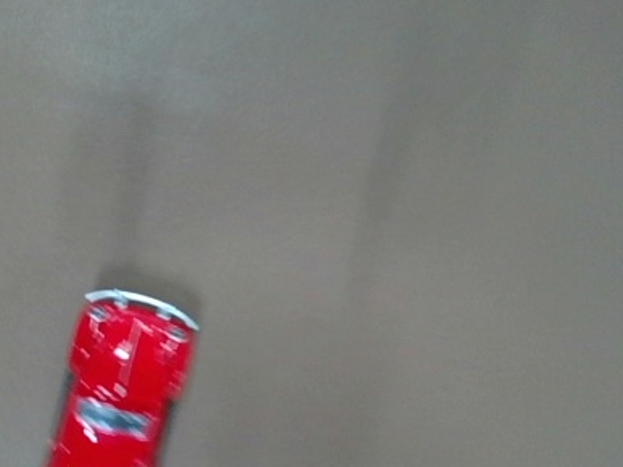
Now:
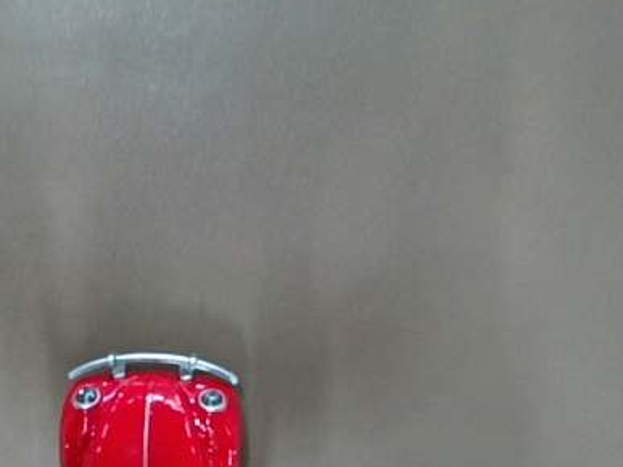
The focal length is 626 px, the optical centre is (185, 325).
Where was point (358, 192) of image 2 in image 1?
[273, 236]
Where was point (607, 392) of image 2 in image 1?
[400, 390]
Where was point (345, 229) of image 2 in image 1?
[260, 258]
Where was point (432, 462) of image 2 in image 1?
[286, 415]
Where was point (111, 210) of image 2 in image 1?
[116, 214]
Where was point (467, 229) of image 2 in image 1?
[334, 273]
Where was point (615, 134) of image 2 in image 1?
[430, 234]
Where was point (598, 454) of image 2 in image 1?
[387, 429]
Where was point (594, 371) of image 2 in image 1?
[394, 376]
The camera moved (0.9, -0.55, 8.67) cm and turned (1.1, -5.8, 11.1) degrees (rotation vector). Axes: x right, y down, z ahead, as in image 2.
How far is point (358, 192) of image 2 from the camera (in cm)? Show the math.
In image 1: (273, 236)
Lens distortion: small
With the camera's turn undone = (273, 236) rotated by (-1.1, 5.8, -11.1) degrees = (320, 225)
Disparity in x = 320 - 358 = -38 px
Pixels from centre = 320 - 185 = 135 px
Depth = (focal length * move right - pixels from centre * move ahead) / disparity = (626 * 0.9 - 135 * 8.67) / (-38) = (563.4 - 1170.45) / (-38) = -607.05 / (-38) = 16.0 cm
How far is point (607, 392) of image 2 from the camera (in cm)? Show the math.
In image 1: (400, 390)
Lens distortion: small
With the camera's turn undone = (400, 390) rotated by (-1.1, 5.8, -11.1) degrees = (484, 354)
Disparity in x = 484 - 607 = -123 px
Pixels from centre = 484 - 185 = 299 px
Depth = (focal length * move right - pixels from centre * move ahead) / disparity = (626 * 0.9 - 299 * 8.67) / (-123) = (563.4 - 2592.33) / (-123) = -2028.93 / (-123) = 16.5 cm
